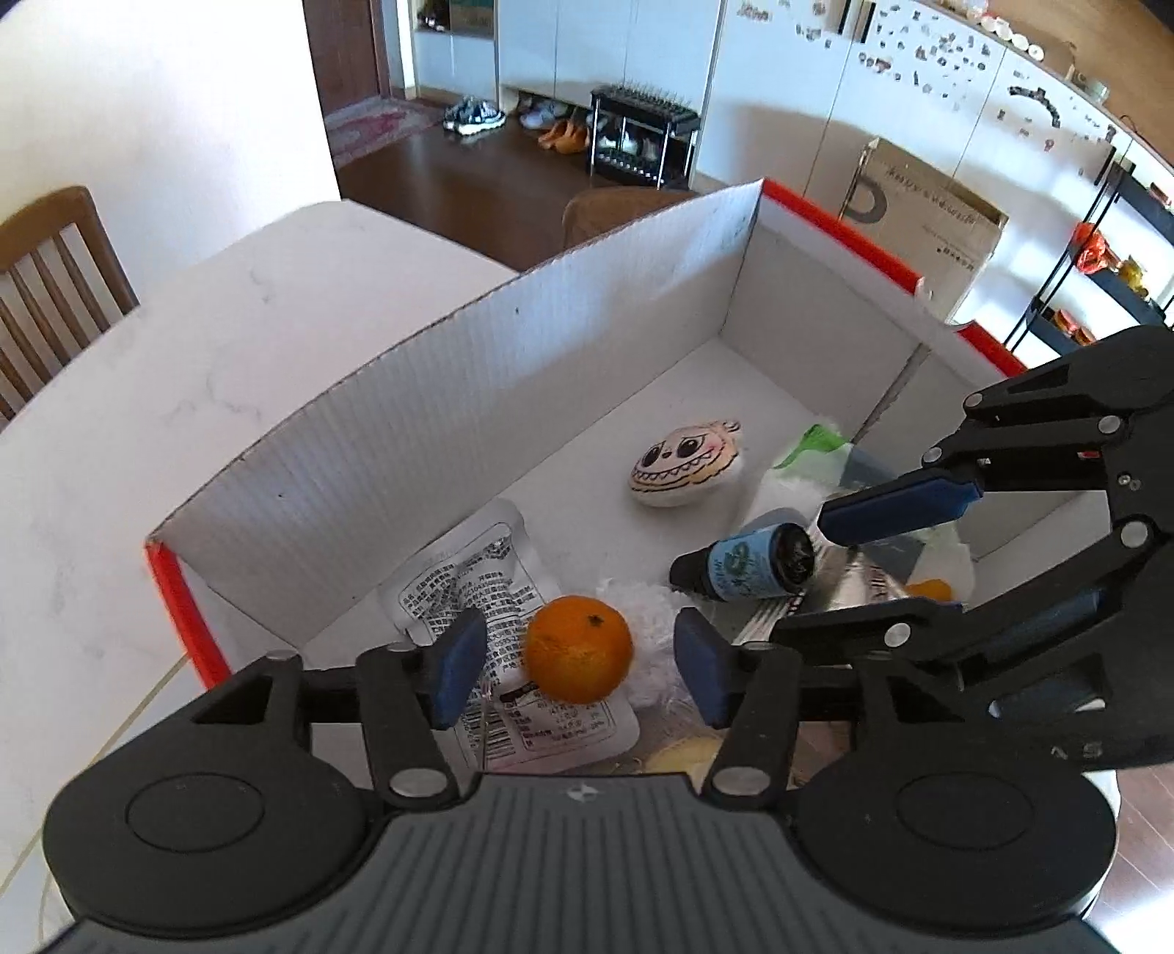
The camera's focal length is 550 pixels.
**Question:** One person says the cartoon-face plush is left of the flat printed foil packet at column 470, row 580 in the camera view; another says right. Which word did the correct person use: left or right?
**Answer:** Right.

**Question:** So that the arms' paths don't cross, which object should the left-hand arm in the image handle, the cartoon-face plush or the flat printed foil packet at column 470, row 580?
**Answer:** The flat printed foil packet.

**Question:** Sorting by position in the frame with the lowest in the image listed first, which of the cartoon-face plush or the orange at column 580, row 650 comes first?
**Answer:** The orange.

